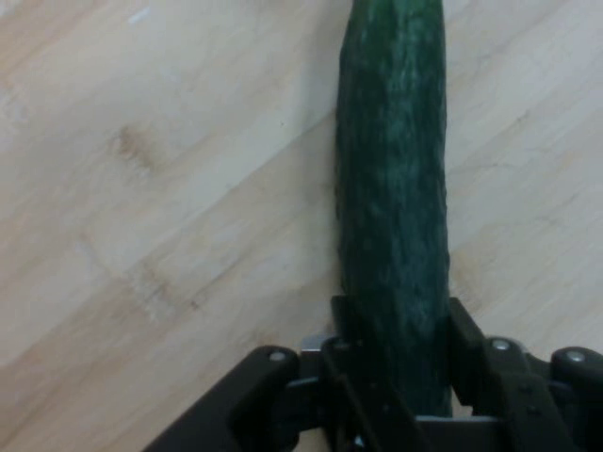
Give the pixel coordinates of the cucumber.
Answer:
(391, 187)

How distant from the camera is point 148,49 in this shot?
0.654 feet

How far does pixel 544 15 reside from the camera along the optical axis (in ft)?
0.68

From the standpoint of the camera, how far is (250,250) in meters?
0.20

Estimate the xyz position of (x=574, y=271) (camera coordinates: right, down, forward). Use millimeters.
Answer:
(97, 17, 205)

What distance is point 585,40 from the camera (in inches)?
8.12

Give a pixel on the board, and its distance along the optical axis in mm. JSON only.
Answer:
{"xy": [141, 187], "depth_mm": 199}

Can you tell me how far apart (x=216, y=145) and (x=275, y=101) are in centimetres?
2.6

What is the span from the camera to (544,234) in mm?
206

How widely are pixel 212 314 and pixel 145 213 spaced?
0.139 feet

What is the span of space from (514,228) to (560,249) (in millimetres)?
17

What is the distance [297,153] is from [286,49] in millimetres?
36

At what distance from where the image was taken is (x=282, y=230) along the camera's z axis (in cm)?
19.9

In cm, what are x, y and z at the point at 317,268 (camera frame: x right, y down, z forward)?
(0.5, 1.5, 19.9)

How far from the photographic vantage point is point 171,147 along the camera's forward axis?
19.9cm

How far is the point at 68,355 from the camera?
19.7cm
